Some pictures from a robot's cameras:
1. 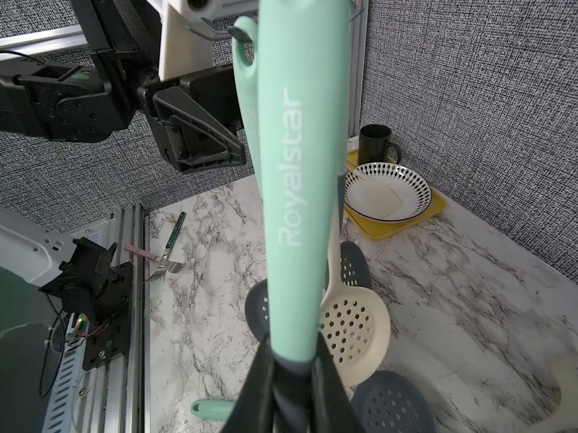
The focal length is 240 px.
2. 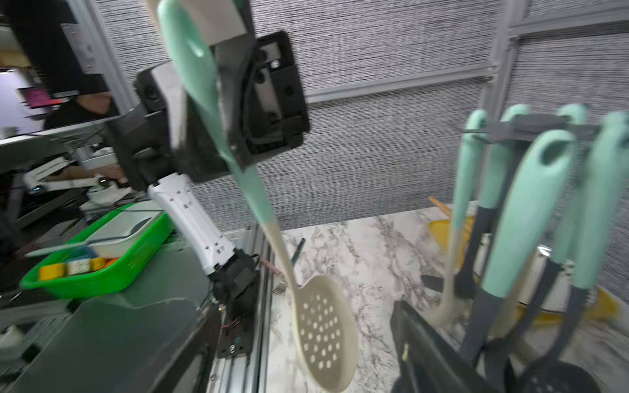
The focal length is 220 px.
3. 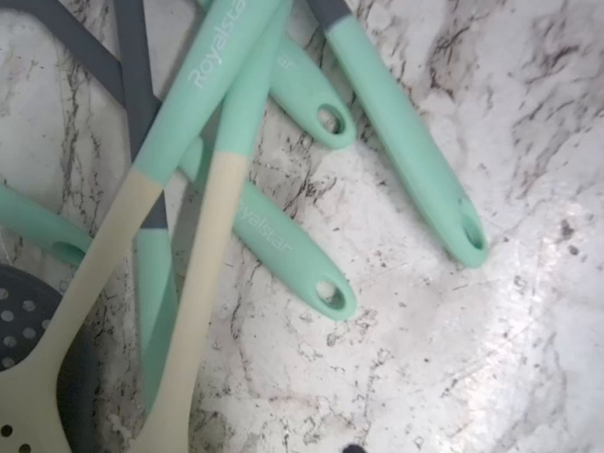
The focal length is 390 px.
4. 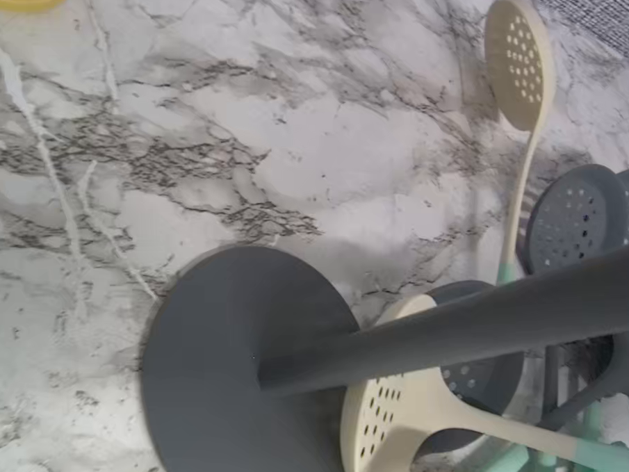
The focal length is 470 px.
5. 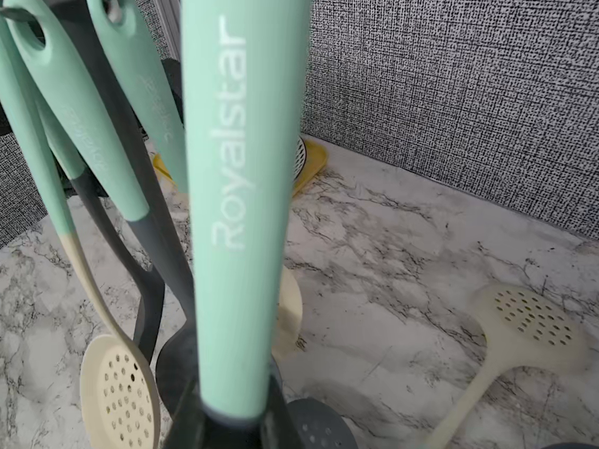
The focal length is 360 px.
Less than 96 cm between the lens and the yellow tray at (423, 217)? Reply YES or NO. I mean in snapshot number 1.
YES
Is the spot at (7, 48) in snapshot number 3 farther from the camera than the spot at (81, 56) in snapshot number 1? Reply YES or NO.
NO
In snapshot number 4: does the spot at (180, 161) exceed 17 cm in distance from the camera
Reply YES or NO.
YES
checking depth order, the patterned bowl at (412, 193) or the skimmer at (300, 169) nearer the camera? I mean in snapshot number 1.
skimmer
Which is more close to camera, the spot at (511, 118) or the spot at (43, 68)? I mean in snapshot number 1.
spot at (43, 68)
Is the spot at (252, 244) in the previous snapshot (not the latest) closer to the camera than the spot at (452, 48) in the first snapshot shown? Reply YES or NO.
YES
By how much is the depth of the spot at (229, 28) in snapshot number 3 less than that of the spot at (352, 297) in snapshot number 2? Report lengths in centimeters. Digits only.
38.4
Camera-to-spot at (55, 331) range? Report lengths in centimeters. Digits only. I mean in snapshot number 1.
48.3
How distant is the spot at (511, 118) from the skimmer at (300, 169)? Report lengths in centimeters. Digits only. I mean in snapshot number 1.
60.1
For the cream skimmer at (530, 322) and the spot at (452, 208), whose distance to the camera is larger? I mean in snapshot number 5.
spot at (452, 208)
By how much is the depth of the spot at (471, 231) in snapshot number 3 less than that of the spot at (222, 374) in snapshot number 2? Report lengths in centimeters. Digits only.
25.3
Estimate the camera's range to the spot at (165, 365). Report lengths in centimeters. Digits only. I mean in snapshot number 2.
6.3
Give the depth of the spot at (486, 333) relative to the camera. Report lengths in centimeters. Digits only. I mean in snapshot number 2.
19.4
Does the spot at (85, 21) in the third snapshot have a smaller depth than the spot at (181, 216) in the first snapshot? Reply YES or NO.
YES
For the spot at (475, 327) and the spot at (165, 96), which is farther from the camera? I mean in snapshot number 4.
spot at (165, 96)
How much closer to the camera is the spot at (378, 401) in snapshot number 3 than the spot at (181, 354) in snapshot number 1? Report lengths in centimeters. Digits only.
25.1
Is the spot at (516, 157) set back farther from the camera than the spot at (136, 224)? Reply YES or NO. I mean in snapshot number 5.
YES
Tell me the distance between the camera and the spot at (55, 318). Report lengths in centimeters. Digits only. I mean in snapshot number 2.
58.0
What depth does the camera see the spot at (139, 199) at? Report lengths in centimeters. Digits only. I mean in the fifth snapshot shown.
16.6
